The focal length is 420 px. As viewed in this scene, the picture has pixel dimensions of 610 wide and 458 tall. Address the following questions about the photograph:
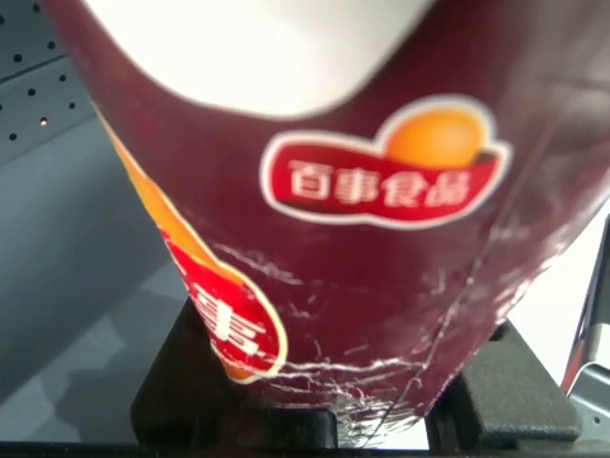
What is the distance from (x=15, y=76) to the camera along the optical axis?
27.8 centimetres

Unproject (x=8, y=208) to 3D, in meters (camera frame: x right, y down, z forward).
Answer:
(-0.197, -0.014, 0.270)

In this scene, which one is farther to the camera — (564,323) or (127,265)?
(564,323)

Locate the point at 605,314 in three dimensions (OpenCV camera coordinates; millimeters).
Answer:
(278, 80, 388)

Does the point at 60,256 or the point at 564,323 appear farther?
the point at 564,323

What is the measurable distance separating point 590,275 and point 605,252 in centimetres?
2.9

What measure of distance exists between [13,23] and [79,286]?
174mm

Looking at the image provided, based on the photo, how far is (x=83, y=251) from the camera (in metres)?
0.257

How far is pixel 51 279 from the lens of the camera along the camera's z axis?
0.241 metres

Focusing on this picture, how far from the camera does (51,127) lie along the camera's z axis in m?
0.316

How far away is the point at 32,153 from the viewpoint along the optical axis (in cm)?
30.7

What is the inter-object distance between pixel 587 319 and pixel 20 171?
0.500 metres

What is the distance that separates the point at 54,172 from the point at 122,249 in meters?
0.092

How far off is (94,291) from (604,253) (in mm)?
487

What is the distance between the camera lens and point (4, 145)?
0.953ft

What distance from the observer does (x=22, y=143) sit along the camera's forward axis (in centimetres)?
30.0

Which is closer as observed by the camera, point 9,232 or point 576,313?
point 9,232

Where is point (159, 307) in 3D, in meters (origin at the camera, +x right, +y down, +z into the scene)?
(-0.085, 0.046, 0.241)

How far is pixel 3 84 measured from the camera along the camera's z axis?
27.2 centimetres

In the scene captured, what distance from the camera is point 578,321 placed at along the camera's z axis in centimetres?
41.4

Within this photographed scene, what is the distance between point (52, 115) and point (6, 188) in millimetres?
68
